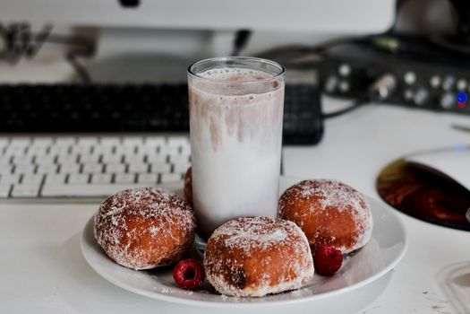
the red raspberry at (189, 274) z-depth	70.6 cm
camera range to the keyboard key at (87, 189)	86.1 cm
nearer of the spot at pixel (33, 110) and the tall drinking glass at (235, 137)	The tall drinking glass at (235, 137)
depth of the powdered sugar doughnut at (258, 257)	67.2 cm
3D distance between the red raspberry at (189, 274) and the tall drinking glass at (235, 137)	10.5 cm
farther target (the spot at pixel (236, 213), the spot at pixel (22, 113))	The spot at pixel (22, 113)
depth of the white ceramic plate at (314, 290)	68.3 cm
the spot at pixel (264, 253) z distance from camera	67.4 cm
